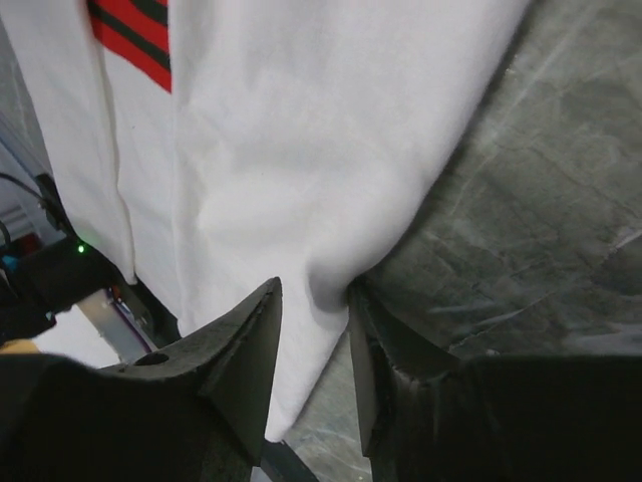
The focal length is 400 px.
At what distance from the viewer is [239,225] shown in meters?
0.17

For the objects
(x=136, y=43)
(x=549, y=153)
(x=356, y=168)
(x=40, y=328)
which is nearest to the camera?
(x=549, y=153)

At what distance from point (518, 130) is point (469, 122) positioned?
0.01 meters

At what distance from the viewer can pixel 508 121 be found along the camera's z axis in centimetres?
8.4

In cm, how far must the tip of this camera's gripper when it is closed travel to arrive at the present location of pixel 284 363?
8.7

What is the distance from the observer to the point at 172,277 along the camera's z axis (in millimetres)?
295

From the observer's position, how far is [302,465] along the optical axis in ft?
1.05

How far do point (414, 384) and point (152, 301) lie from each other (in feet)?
1.22

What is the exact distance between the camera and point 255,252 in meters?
0.18

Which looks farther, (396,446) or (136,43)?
(136,43)

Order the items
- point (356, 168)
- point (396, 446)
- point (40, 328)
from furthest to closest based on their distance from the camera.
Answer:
point (40, 328), point (356, 168), point (396, 446)

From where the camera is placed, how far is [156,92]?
0.17m

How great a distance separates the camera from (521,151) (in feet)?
0.28

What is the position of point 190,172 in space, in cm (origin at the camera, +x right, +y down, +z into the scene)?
(-6.3, -3.0, 17.8)

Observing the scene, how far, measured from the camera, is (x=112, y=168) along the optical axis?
0.26 metres

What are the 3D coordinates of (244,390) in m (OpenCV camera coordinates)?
(-0.019, 0.033, 0.087)

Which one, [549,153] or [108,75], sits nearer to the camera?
[549,153]

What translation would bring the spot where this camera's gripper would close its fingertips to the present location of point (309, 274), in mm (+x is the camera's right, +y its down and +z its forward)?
(-2, -5, 4)

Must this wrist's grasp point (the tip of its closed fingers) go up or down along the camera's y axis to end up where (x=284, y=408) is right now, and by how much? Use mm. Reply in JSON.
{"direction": "down", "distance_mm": 91}

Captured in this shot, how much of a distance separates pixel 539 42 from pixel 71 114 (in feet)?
0.92

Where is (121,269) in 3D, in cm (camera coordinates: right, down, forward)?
(-19.0, 2.8, 36.1)

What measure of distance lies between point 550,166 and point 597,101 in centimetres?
1.5

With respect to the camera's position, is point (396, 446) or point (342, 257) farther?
point (342, 257)

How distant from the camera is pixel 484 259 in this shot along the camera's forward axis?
10.6 centimetres

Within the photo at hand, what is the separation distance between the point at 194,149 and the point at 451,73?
0.12 metres

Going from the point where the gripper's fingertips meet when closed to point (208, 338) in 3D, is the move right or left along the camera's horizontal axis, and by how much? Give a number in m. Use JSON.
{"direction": "left", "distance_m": 0.022}

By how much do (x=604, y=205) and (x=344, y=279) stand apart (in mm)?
82
